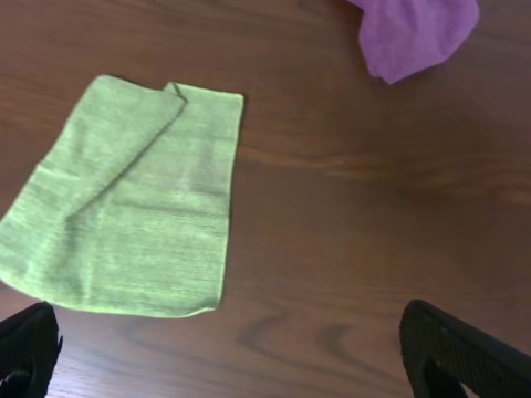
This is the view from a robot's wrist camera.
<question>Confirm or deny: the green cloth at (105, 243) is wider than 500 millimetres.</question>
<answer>No.</answer>
